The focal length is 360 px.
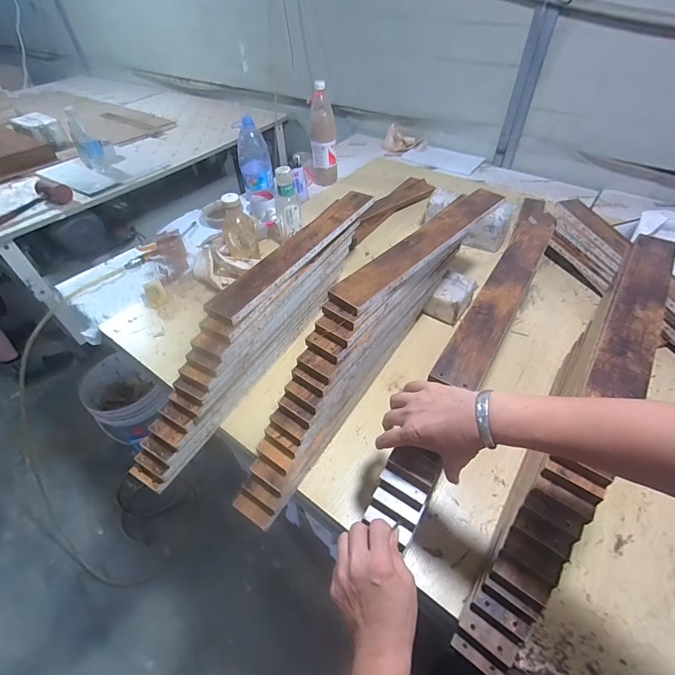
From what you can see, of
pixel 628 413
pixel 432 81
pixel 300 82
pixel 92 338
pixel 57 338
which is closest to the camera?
pixel 628 413

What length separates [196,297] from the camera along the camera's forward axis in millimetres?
868

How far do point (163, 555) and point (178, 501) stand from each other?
0.597 ft

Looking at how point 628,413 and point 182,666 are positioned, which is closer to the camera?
point 628,413

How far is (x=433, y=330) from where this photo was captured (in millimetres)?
796

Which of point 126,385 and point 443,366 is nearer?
point 443,366

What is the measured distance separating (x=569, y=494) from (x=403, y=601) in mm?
219

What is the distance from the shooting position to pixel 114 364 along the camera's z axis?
150.4 centimetres

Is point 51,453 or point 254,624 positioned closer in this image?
point 254,624

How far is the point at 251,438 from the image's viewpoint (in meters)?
0.610

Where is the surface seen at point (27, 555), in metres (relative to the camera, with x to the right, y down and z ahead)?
(-1.172, 0.825, 1.344)

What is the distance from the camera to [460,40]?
1348 mm

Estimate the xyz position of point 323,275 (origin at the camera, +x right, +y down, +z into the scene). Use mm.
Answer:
(-31, -132, 758)

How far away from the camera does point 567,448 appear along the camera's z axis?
0.318m

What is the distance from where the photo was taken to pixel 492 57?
128.3 cm

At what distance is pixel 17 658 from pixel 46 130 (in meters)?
1.997

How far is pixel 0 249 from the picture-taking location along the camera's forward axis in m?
1.122

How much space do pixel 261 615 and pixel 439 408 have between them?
118.0 centimetres

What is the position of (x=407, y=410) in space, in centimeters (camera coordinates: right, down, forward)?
(8.5, 8.9, 43.0)

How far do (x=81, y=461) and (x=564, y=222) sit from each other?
197.5cm

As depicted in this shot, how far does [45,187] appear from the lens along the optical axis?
1.199 meters

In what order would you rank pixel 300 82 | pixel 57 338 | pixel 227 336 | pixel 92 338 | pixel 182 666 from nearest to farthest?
pixel 227 336, pixel 92 338, pixel 182 666, pixel 300 82, pixel 57 338

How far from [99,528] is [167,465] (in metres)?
1.162
